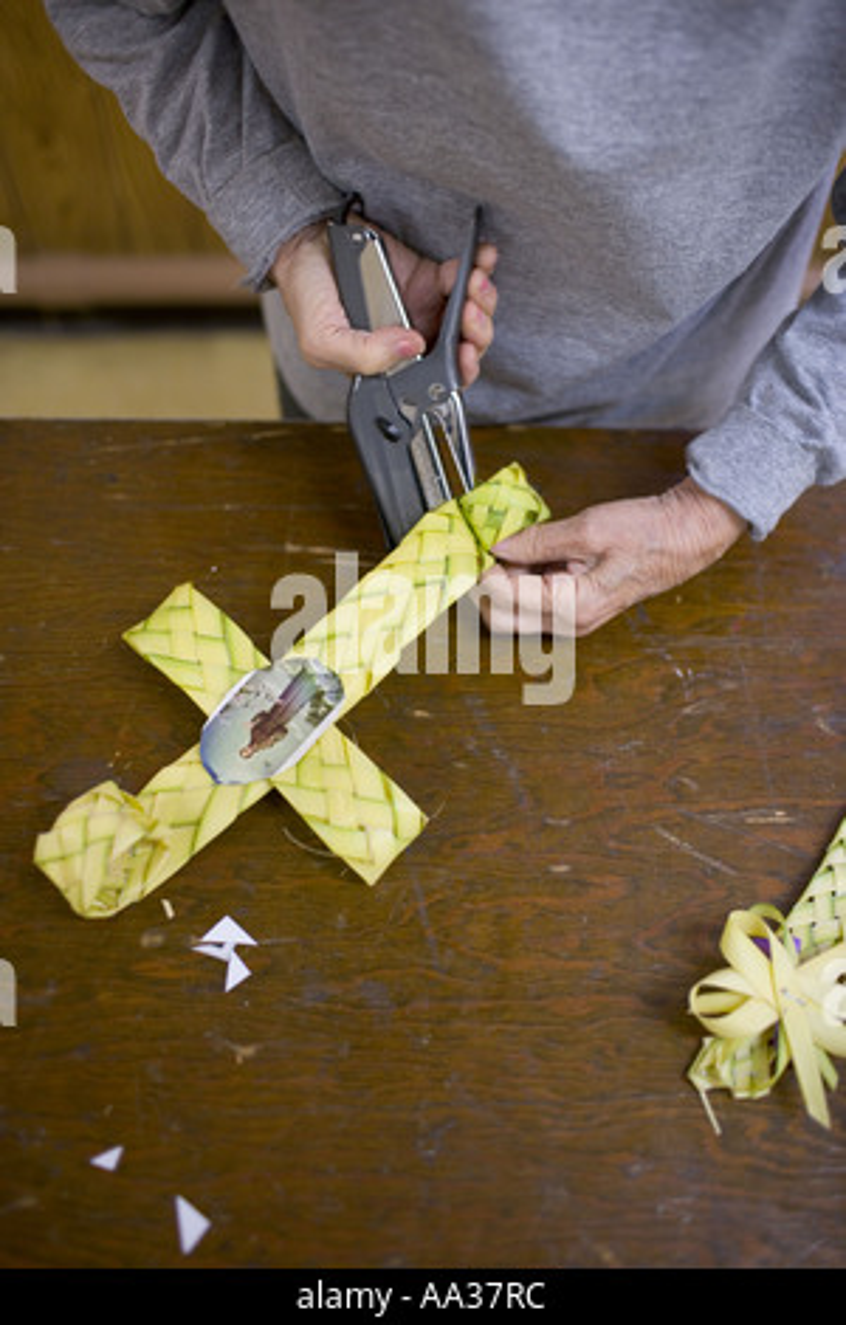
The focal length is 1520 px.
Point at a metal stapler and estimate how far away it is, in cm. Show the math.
Pixel: (404, 393)
Opposite edges: (353, 201), (415, 522)
Apparent span = √((415 - 353)² + (522 - 201)²) = 327 px
Physical span ≈ 15.5 cm
Distance from the camera = focal length · physical span / apparent span = 1520 · 15.5 / 327 = 72.0 cm
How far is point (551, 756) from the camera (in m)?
0.71
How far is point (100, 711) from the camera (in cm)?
71.5
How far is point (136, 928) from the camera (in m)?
0.66
